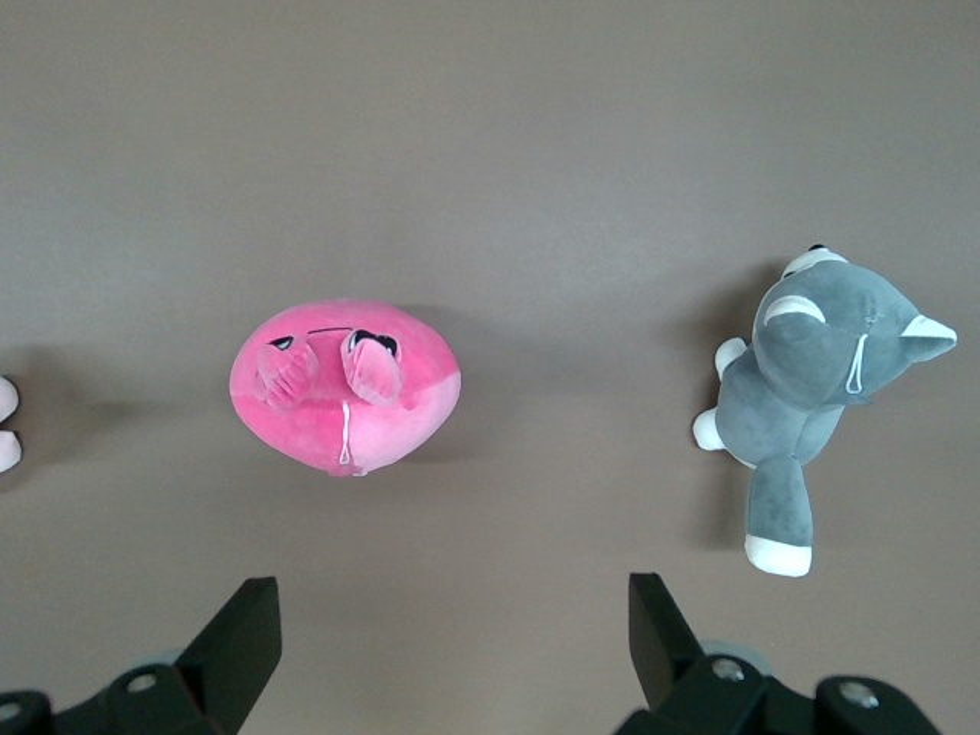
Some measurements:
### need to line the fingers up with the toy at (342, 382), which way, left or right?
left

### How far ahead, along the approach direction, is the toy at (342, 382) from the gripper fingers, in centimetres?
26.7 centimetres

